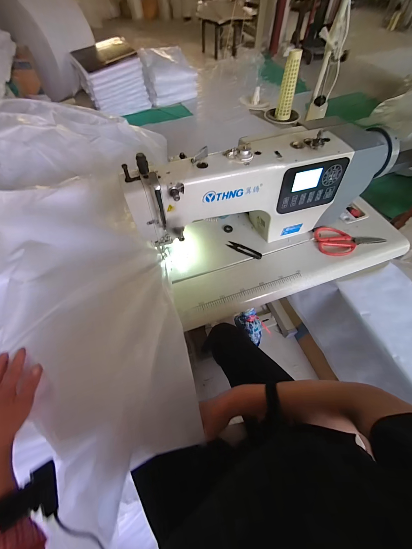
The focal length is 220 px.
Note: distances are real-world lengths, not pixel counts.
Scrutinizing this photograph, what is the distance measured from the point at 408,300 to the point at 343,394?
2.043 feet

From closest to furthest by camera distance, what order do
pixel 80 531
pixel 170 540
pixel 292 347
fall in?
1. pixel 80 531
2. pixel 170 540
3. pixel 292 347

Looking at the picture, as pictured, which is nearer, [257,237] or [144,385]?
[144,385]

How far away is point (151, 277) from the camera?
0.53 meters

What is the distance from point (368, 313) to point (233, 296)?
51.3cm

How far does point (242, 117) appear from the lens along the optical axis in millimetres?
2284

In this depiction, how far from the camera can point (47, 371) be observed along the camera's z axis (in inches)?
16.31

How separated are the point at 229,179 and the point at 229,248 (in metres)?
0.21

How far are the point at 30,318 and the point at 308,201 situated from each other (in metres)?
0.66

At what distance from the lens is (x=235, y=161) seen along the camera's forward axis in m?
0.43

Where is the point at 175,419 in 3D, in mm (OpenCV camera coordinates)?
(-56, 262, 406)

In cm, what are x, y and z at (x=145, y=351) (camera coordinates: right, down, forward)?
(-11.5, 14.7, 42.8)

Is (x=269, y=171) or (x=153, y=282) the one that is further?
(x=153, y=282)

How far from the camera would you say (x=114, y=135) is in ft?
3.36

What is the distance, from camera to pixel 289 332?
3.949 ft

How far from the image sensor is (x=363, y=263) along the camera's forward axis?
1.925ft

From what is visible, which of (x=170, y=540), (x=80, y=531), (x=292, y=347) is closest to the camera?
(x=80, y=531)

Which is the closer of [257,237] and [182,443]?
[182,443]

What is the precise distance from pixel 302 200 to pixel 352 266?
233mm

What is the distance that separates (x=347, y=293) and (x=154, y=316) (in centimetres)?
67.4

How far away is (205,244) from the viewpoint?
0.61 m

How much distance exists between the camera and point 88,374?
1.336 feet

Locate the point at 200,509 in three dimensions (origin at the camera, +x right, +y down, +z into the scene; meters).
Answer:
(-0.012, 0.488, 0.466)
